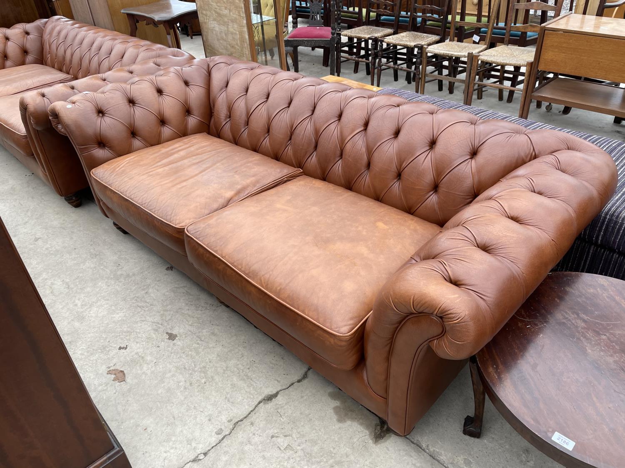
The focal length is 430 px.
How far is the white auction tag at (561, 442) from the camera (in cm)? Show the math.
Endpoints: (552, 435), (573, 447)
True span ≈ 5.1 cm
Span in the image = √((573 − 552)² + (447 − 435)²) = 24 px
Depth = focal length × true span / span in the image = 430 × 5.1 / 24 = 91.4 cm
